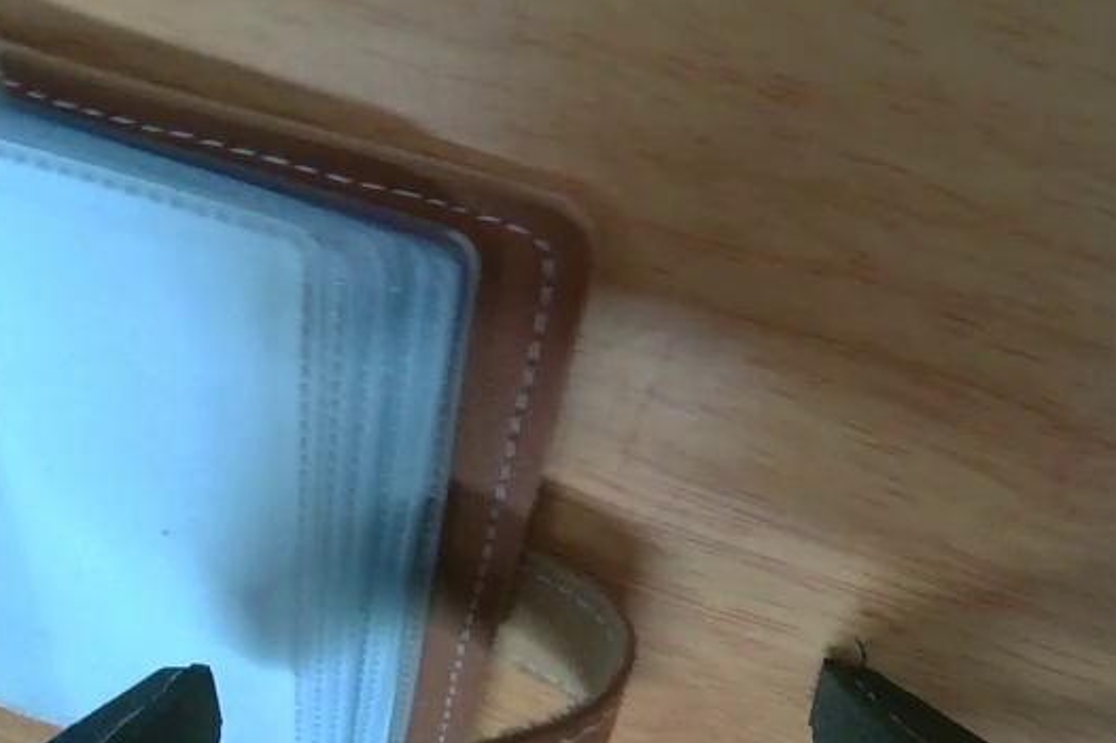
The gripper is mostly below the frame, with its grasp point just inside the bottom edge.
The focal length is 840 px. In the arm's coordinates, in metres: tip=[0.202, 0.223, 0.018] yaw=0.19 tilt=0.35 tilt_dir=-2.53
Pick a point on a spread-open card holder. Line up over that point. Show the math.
Spread-open card holder: pixel (211, 368)
Spot straight below the gripper: (514, 710)
Gap right in the image ≈ -0.031 m
Gap up in the image ≈ 0.041 m
Image right, in the arm's axes = (cos(yaw), sin(yaw)) = (cos(0.19), sin(0.19)) = (0.982, 0.189)
Image up, in the arm's axes = (-sin(yaw), cos(yaw)) = (-0.189, 0.982)
Move = gap right * image right + gap up * image up = -0.031 * (0.982, 0.189) + 0.041 * (-0.189, 0.982) = (-0.038, 0.034) m
Target = tip + move = (0.202, 0.223) + (-0.038, 0.034) = (0.164, 0.257) m
Length of the move = sqrt((-0.038)^2 + 0.034^2) = 0.051 m
Lined up already (within 0.02 m)? 0.051 >= 0.02, so no
